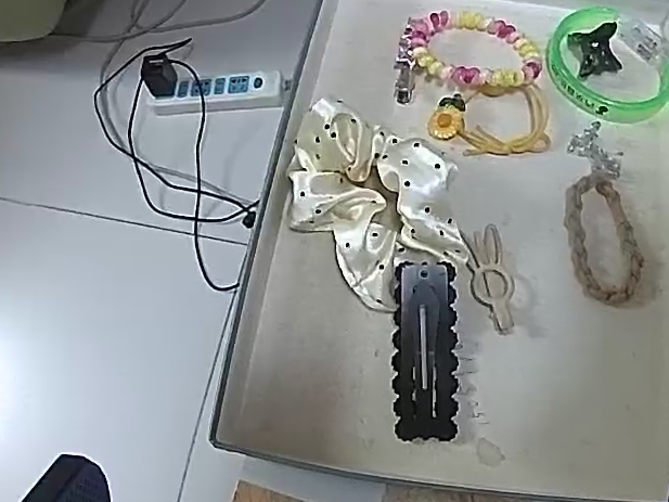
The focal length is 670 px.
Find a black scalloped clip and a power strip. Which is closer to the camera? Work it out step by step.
Black scalloped clip: at (422, 362), depth ≈ 29.9 cm
Power strip: at (229, 88), depth ≈ 102.9 cm
Depths: 29.9 < 102.9
Closer to the camera: black scalloped clip
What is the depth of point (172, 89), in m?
1.021
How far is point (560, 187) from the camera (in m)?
0.334
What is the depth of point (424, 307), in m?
0.303
